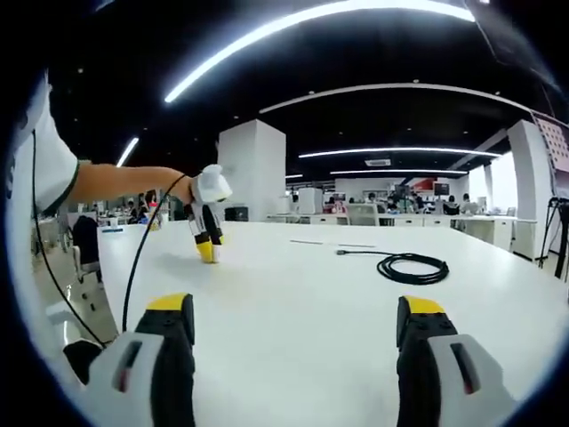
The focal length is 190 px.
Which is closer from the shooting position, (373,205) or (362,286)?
(362,286)

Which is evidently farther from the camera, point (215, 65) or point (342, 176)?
point (342, 176)

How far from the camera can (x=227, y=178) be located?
3518 mm

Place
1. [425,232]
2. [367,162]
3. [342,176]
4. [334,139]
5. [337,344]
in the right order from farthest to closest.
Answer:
[342,176]
[367,162]
[334,139]
[425,232]
[337,344]

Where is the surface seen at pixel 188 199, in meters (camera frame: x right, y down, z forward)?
(-0.223, -0.038, 0.352)

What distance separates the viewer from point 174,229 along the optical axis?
1.00 m

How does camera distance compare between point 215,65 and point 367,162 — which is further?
point 367,162

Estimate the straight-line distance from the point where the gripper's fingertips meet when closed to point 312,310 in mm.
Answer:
98

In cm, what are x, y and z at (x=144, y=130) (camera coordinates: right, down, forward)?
(-334.3, -195.1, 282.9)

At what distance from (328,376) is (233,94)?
335.2cm

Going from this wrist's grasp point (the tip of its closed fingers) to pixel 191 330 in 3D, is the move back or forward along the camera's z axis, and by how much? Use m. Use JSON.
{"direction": "back", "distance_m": 0.049}

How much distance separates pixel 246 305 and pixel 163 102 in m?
3.64

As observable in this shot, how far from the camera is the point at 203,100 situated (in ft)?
8.16

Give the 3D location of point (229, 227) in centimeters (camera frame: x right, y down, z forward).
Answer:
(-41.0, 6.0, 114.3)

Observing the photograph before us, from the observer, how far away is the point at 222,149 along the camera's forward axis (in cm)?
356.2

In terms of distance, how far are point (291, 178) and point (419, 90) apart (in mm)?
4405

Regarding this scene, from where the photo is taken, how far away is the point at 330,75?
207.4 centimetres

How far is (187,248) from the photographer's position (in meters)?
0.52

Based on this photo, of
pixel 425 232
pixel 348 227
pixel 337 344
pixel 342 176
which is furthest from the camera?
pixel 342 176

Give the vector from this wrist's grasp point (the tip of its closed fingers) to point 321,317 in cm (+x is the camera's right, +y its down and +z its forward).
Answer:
(1.9, 5.7, 6.3)

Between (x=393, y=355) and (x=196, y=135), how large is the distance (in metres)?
4.76

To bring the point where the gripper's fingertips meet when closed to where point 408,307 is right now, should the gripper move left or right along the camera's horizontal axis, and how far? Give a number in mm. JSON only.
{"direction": "right", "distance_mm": 53}

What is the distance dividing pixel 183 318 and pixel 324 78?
9.807 feet

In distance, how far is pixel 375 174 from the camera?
5.30 meters

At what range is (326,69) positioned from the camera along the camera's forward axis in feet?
6.46

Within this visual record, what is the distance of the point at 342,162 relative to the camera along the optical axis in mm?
5346

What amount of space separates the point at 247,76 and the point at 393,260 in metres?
2.86
